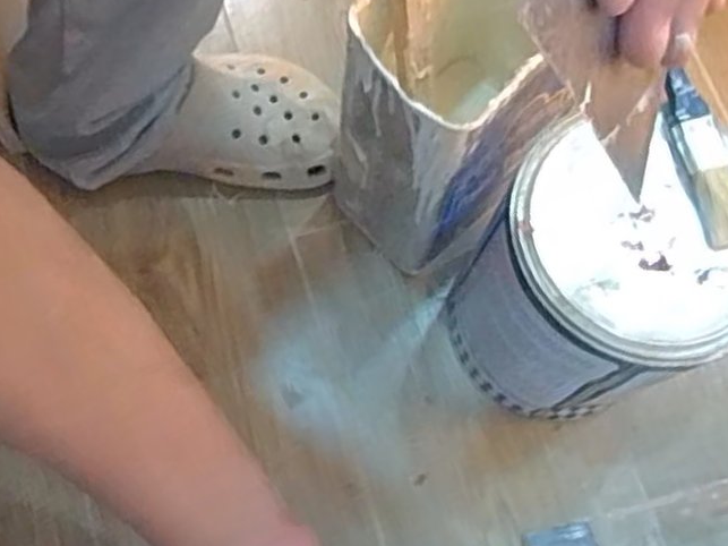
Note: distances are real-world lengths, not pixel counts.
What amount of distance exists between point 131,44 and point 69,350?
0.29 m

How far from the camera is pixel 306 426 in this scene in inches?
24.19

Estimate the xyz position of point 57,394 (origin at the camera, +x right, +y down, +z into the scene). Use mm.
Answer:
(-126, 50, 318)

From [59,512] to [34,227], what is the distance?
330mm

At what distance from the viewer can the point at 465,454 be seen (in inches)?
24.08

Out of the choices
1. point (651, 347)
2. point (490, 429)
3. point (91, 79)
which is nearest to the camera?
point (651, 347)

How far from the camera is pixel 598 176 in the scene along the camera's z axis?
0.47 m

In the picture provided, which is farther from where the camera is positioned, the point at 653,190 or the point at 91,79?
the point at 91,79

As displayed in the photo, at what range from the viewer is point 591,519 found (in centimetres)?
60.7

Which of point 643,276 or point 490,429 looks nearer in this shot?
point 643,276

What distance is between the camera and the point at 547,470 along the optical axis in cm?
61.5

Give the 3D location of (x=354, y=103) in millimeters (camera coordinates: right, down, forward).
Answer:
(-6, -106, 499)

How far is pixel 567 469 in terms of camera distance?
0.62 metres

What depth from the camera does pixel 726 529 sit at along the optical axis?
0.61 metres

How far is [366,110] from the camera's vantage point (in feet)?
1.61

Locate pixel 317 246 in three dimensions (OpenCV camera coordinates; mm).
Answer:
(-39, -22, 662)

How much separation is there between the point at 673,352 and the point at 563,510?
216mm

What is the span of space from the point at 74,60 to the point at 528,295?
0.35 meters

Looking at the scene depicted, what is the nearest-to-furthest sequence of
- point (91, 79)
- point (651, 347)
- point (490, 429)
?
1. point (651, 347)
2. point (91, 79)
3. point (490, 429)

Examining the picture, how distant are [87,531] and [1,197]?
0.34 m

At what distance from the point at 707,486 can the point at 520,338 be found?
0.794 ft

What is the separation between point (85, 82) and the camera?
559 mm

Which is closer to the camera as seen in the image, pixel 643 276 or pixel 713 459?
pixel 643 276
